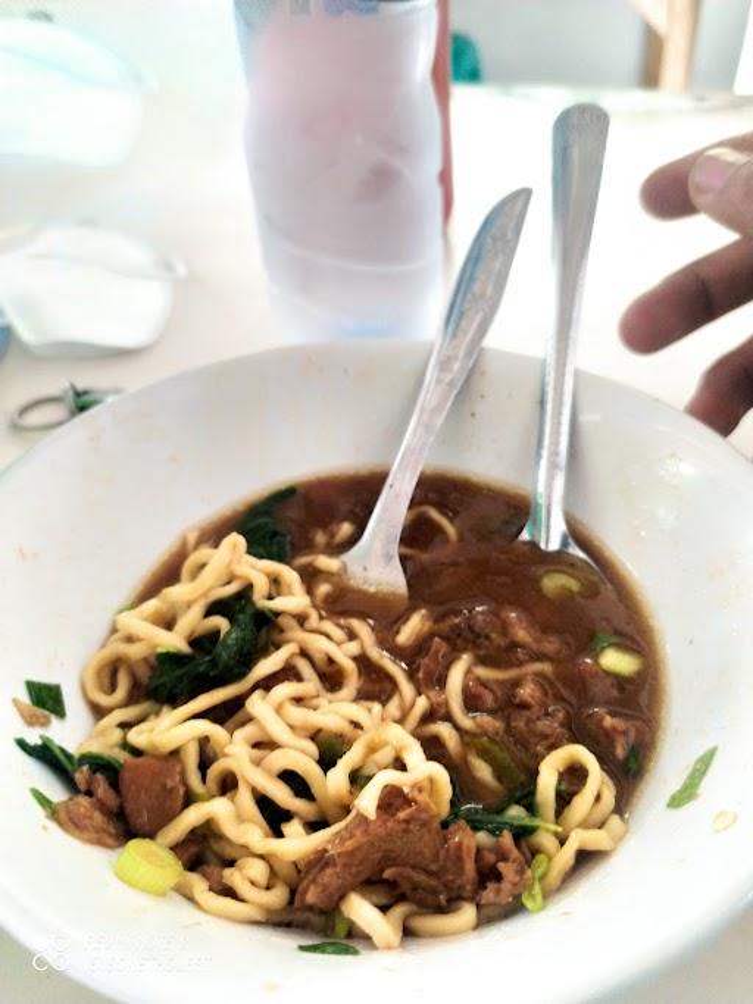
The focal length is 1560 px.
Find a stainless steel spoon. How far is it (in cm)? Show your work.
Location: (569, 290)
Edges: (547, 550), (583, 105)
Size in the image = sqrt((583 - 547)^2 + (550 - 105)^2) = 446 px
True size ≈ 11.8 cm
Depth = focal length * true size / size in the image = 1560 * 11.8 / 446 = 41.3 cm
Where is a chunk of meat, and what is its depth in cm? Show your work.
Location: (393, 856)
Edges: (303, 870), (474, 843)
Size in the image = sqrt((474 - 303)^2 + (870 - 843)^2) = 173 px
True size ≈ 3.6 cm
Depth = focal length * true size / size in the image = 1560 * 3.6 / 173 = 32.5 cm
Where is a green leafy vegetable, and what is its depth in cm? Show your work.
Location: (211, 654)
Edges: (156, 700), (265, 612)
Size in the image = sqrt((265 - 156)^2 + (700 - 612)^2) = 140 px
True size ≈ 3.4 cm
Depth = focal length * true size / size in the image = 1560 * 3.4 / 140 = 37.9 cm
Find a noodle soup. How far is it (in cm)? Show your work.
Location: (365, 719)
Edges: (78, 750), (656, 688)
Size in the image = sqrt((656 - 78)^2 + (750 - 688)^2) = 581 px
True size ≈ 13.8 cm
Depth = focal length * true size / size in the image = 1560 * 13.8 / 581 = 37.1 cm
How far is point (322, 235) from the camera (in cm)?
46.3
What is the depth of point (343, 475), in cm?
44.3
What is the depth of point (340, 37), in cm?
42.1
